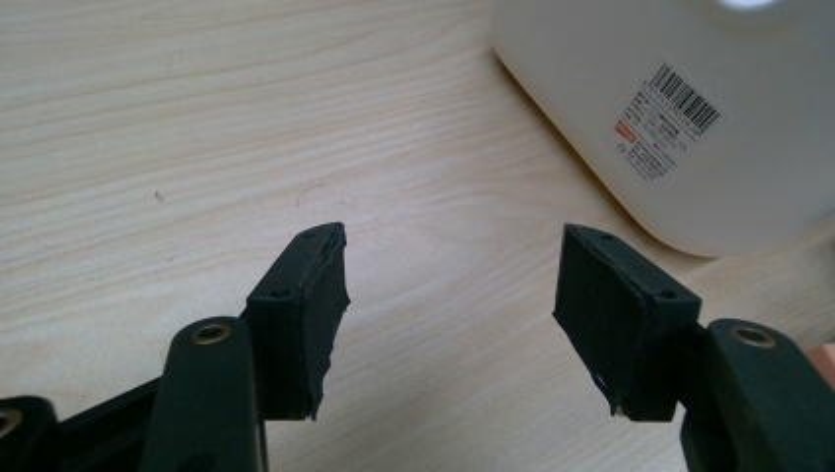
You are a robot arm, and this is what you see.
Q: Estimate the white sticker's real width, not how big it looks in the image. Reply in plain English.
A: Close to 3.4 cm.
Q: Say the depth of the white sticker. Reply in plain English.
A: Roughly 14.0 cm from the viewpoint.
Q: What depth would a depth sensor at the camera report for the barcode label near [668, 83]? Reply in plain English.
A: It's 13.5 cm away.
